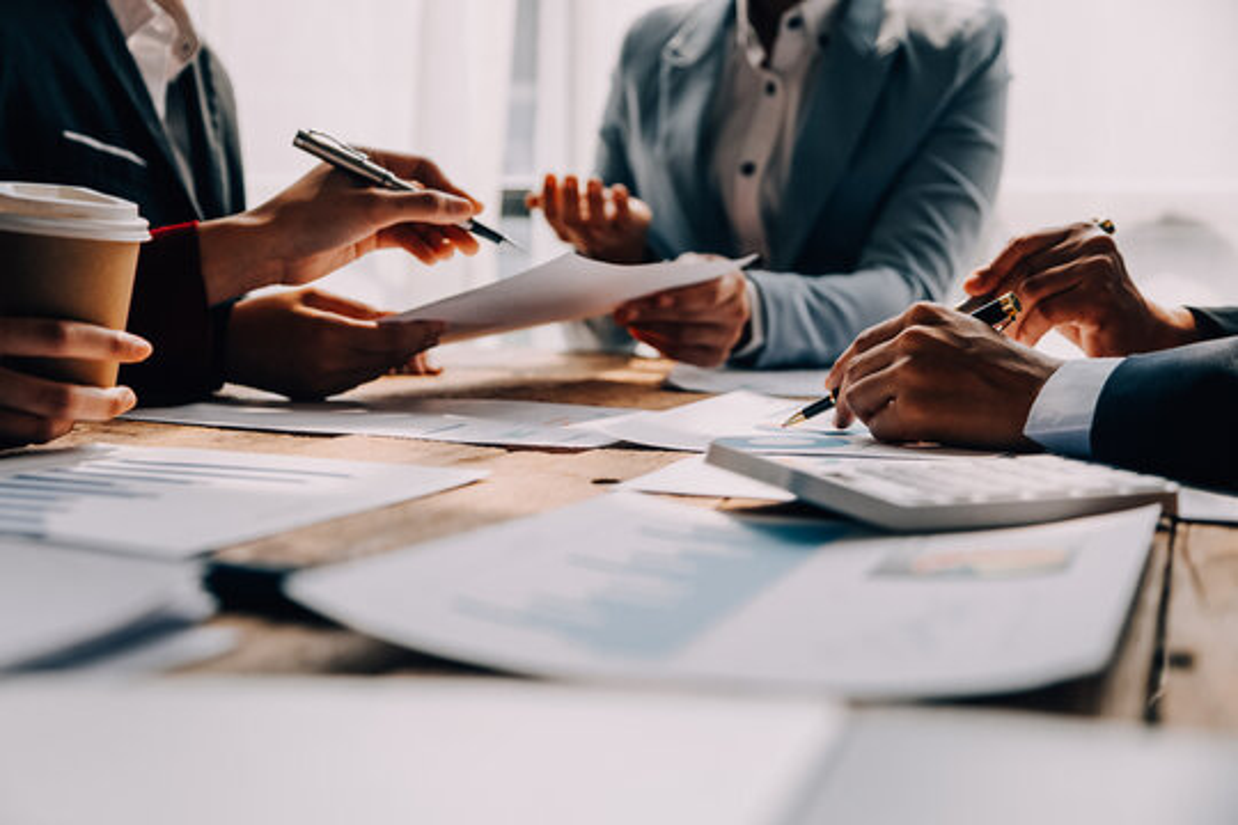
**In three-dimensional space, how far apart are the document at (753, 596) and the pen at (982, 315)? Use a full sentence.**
As the crow flies, the document at (753, 596) to the pen at (982, 315) is 39.2 cm.

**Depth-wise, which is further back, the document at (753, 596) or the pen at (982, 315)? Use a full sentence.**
Of the document at (753, 596) and the pen at (982, 315), the one with the larger depth is the pen.

